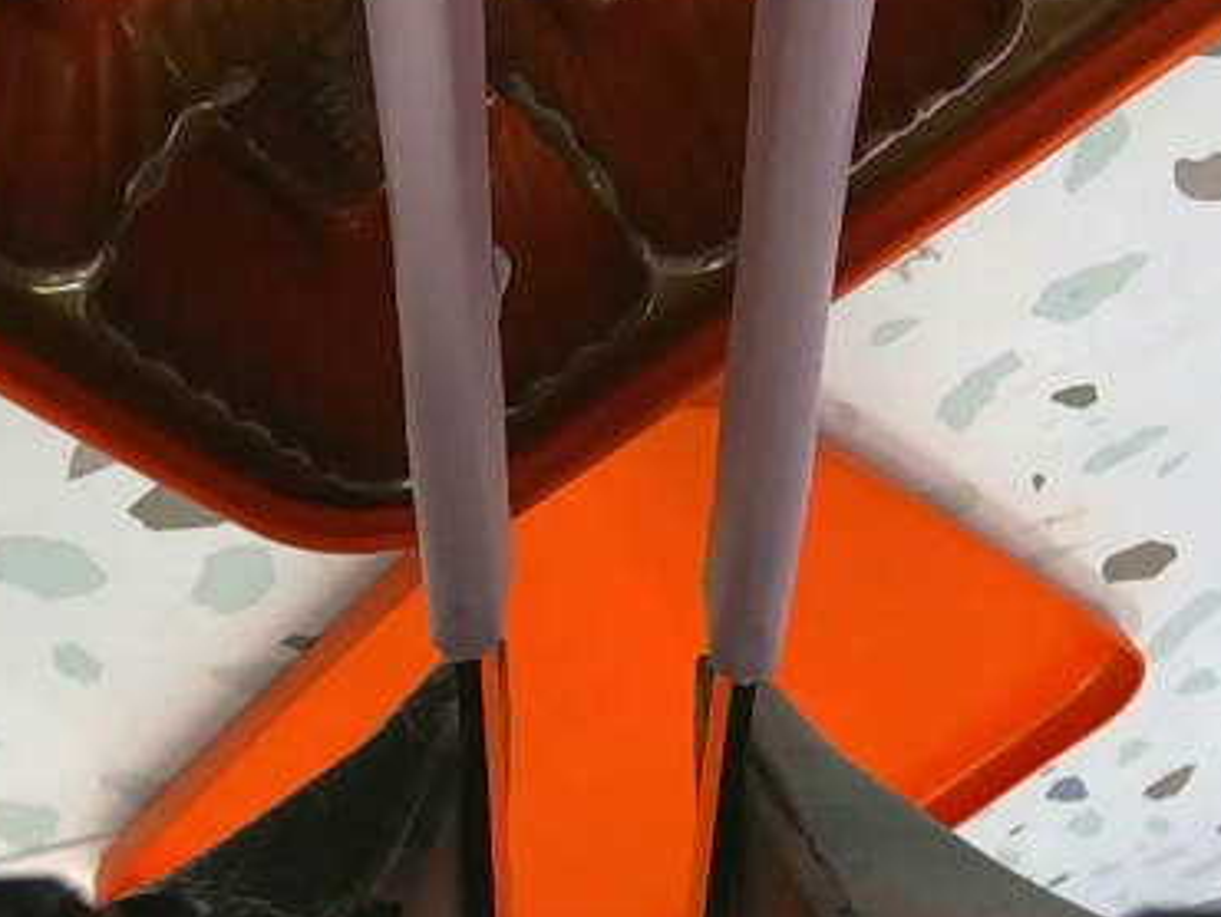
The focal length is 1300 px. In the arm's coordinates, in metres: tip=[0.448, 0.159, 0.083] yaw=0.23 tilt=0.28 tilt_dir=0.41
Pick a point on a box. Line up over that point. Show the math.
Box: at (952, 644)
Where the gripper would land: (481, 296)
Gap right in the image ≈ 0.100 m
Gap up in the image ≈ -0.119 m
Image right, in the arm's axes = (cos(yaw), sin(yaw)) = (cos(0.23), sin(0.23)) = (0.974, 0.228)
Image up, in the arm's axes = (-sin(yaw), cos(yaw)) = (-0.228, 0.974)
Move = gap right × image right + gap up × image up = 0.100 × (0.974, 0.228) + (-0.119) × (-0.228, 0.974) = (0.125, -0.093) m
Goal = tip + move = (0.448, 0.159) + (0.125, -0.093) = (0.573, 0.066) m
Distance to move = √(0.125² + (-0.093)²) = 0.156 m
Lined up to begin with (within 0.02 m)? 0.156 ≥ 0.02, so no
